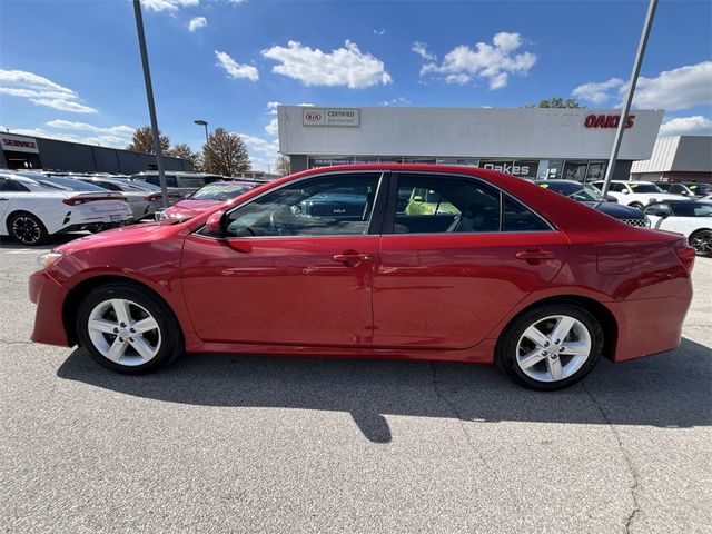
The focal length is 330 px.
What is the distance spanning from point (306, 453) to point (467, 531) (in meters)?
0.92

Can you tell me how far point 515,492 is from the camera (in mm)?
1743

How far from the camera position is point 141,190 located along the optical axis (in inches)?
482

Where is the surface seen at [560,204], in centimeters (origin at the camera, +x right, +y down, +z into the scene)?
(149, -46, 243)

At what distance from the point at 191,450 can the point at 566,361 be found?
266 centimetres

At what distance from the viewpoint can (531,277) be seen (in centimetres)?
230

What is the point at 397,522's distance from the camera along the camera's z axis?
1576mm

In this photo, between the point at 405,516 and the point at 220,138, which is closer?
the point at 405,516

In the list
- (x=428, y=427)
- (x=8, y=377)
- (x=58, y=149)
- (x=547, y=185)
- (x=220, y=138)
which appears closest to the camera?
(x=428, y=427)

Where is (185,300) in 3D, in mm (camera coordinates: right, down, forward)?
(-1265, 251, 2471)

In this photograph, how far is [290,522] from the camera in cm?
157

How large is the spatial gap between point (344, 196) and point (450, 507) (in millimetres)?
2053

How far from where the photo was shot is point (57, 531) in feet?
4.90

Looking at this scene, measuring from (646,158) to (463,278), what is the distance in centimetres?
2722

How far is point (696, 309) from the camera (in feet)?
14.3

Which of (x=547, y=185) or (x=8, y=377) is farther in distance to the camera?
(x=547, y=185)

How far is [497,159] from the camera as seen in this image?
21234mm

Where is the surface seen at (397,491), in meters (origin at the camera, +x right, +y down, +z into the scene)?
(0.22, 1.17, 1.74)

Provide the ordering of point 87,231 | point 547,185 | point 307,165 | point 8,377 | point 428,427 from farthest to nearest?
point 307,165 → point 547,185 → point 87,231 → point 8,377 → point 428,427

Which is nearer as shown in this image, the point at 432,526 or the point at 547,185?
the point at 432,526

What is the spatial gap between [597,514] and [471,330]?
1.14 m

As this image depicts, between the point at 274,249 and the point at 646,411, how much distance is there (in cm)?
290

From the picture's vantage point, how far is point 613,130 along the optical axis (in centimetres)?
2030
